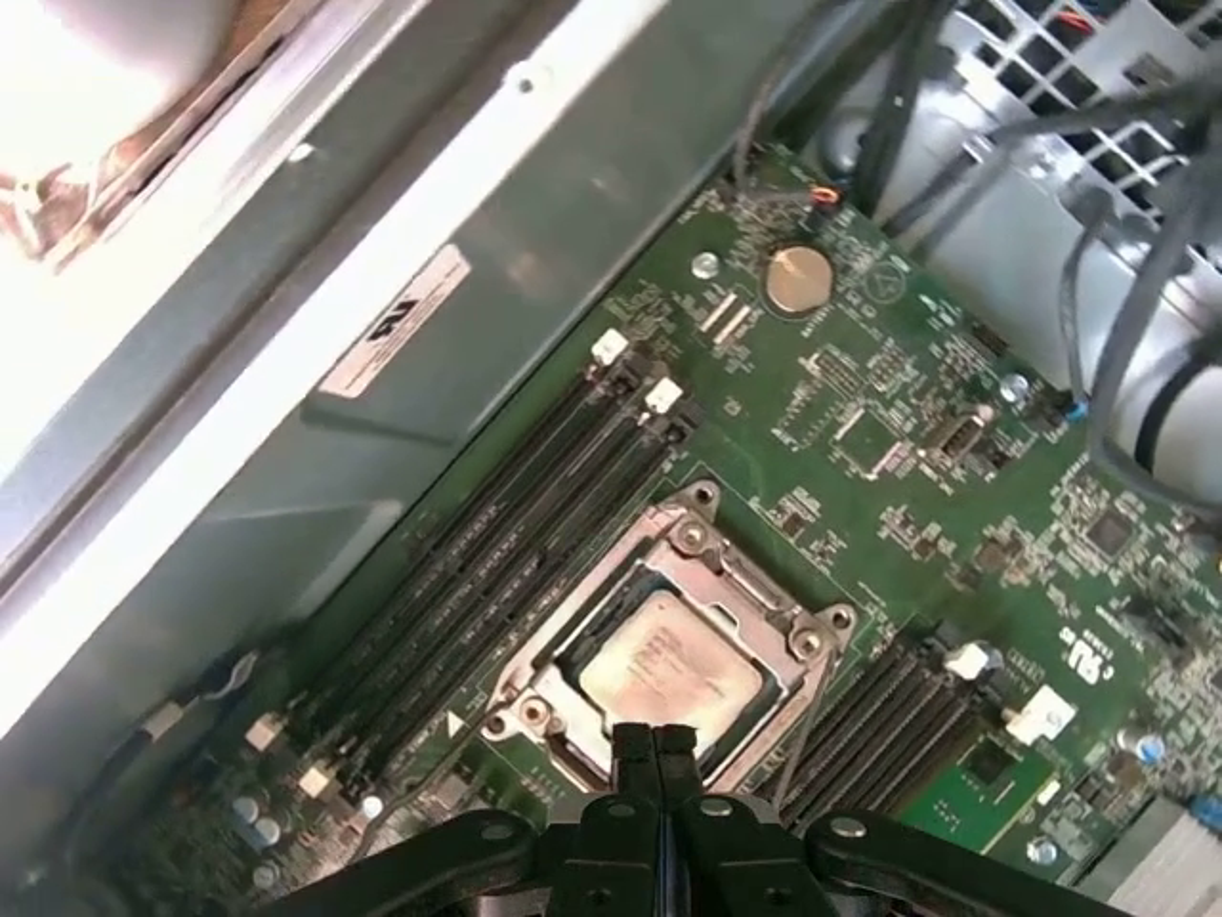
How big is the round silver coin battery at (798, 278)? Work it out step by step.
Real size ≈ 2.2 cm
Edges: (798, 243), (798, 318)
Size in pixels = 318 - 243 = 75 px
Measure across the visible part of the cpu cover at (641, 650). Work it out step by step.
Real size ≈ 7.6 cm
Edges: (574, 591), (764, 759)
Size in pixels = sqrt((764 - 574)^2 + (759 - 591)^2) = 254 px
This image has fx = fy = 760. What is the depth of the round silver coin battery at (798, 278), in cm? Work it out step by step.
Distance = focal length * real size / size in pixels = 760 * 2.2 / 75 = 22.3 cm
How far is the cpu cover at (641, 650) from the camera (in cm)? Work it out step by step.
Distance = focal length * real size / size in pixels = 760 * 7.6 / 254 = 22.7 cm
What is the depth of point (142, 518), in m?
0.081
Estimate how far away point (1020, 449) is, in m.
0.229
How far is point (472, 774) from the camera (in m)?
0.228
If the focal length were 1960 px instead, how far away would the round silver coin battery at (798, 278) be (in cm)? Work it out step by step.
Distance = focal length * real size / size in pixels = 1960 * 2.2 / 75 = 57.5 cm
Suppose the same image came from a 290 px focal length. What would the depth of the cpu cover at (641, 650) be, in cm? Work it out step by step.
Distance = focal length * real size / size in pixels = 290 * 7.6 / 254 = 8.7 cm
